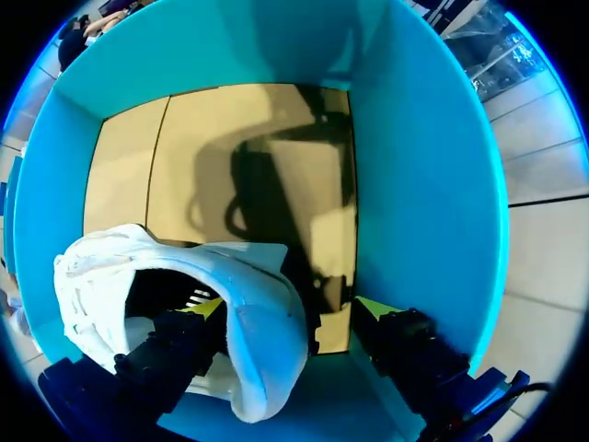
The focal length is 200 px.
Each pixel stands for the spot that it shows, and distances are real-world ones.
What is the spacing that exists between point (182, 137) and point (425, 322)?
0.241 m

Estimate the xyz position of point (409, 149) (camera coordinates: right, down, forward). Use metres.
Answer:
(0.066, -0.043, 0.091)

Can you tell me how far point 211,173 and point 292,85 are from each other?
0.426 feet

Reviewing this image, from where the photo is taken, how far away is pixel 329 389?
0.112m

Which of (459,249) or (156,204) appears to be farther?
(156,204)

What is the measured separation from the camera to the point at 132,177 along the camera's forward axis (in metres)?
0.160

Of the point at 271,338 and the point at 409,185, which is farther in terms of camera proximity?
the point at 409,185

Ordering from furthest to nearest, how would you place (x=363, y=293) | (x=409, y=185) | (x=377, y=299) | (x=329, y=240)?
(x=329, y=240)
(x=363, y=293)
(x=377, y=299)
(x=409, y=185)

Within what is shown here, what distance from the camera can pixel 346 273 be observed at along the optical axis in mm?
168

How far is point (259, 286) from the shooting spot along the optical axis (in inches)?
3.36

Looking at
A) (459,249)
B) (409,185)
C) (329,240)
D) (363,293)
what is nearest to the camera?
(459,249)

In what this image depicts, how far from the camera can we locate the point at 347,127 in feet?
0.573

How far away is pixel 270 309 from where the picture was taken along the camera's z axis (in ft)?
0.251

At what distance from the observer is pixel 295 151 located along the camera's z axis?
0.170 metres

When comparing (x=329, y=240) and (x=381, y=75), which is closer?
(x=381, y=75)

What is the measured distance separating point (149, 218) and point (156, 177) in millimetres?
44

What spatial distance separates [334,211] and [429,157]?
0.102m

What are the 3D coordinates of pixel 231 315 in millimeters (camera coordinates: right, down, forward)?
(-22, 33, 63)

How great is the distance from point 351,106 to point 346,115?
13 mm

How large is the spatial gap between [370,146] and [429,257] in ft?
0.333

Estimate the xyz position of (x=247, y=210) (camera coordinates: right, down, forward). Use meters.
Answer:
(-0.040, -0.013, 0.166)

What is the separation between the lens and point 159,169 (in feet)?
0.533

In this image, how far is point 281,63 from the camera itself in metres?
0.142
